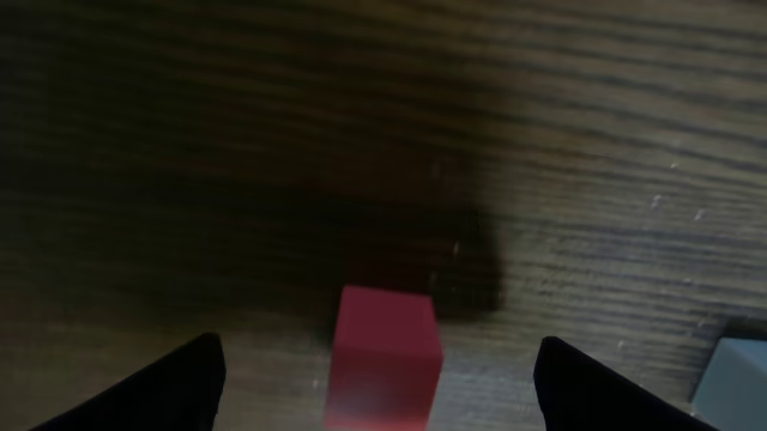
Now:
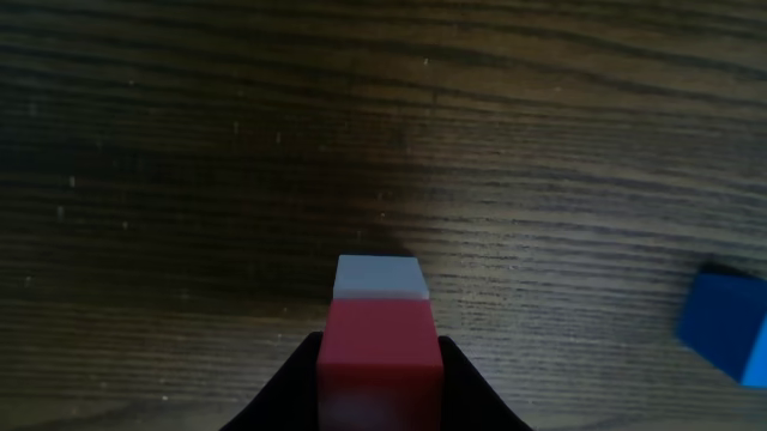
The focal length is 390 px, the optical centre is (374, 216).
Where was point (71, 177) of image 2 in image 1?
[455, 243]
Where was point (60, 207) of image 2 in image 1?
[433, 274]
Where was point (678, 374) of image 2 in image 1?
out of view
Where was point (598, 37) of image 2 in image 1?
out of view
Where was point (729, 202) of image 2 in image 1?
out of view
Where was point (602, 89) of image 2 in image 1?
out of view
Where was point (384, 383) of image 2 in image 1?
moved
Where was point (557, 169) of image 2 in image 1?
out of view
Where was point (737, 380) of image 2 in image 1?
out of view
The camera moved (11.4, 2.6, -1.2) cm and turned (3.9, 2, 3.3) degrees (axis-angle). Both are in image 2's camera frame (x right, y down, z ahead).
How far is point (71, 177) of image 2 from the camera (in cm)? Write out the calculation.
Match in image 1: (455, 243)
Lens distortion: small
Without the rotation = (455, 243) rotated by (-3.9, -2, -3.3) degrees = (444, 265)
Shift in x = 444 - 71 = 373 px
Pixels from centre = 444 - 374 = 70 px
Depth = (focal length * move right - pixels from centre * move ahead) / shift = (390 * 11.4 - 70 * (-1.2)) / 373 = (4446 - (-84)) / 373 = 4530 / 373 = 12.1 cm
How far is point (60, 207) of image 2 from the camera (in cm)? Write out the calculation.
Match in image 1: (433, 274)
Lens distortion: small
Without the rotation = (433, 274) rotated by (-3.9, -2, -3.3) degrees = (424, 298)
Shift in x = 424 - 60 = 364 px
Pixels from centre = 424 - 374 = 50 px
Depth = (focal length * move right - pixels from centre * move ahead) / shift = (390 * 11.4 - 50 * (-1.2)) / 364 = (4446 - (-60)) / 364 = 4506 / 364 = 12.4 cm
